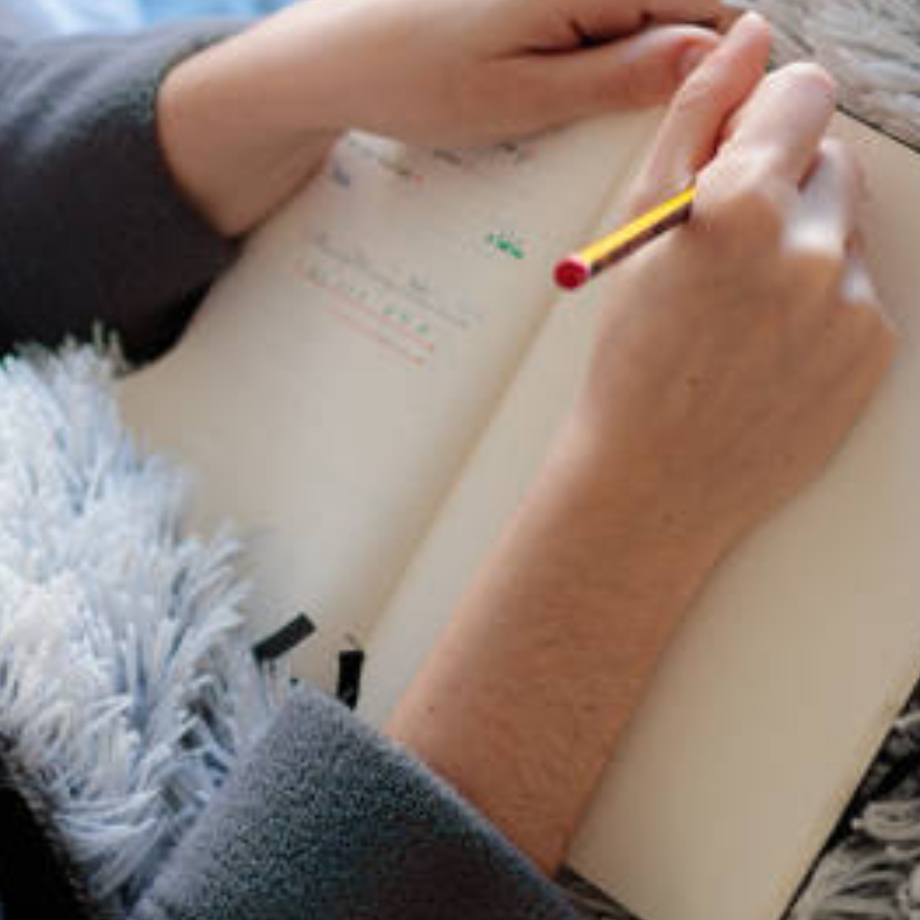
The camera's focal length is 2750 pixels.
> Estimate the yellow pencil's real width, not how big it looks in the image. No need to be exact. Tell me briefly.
That'd be about 6 millimeters.
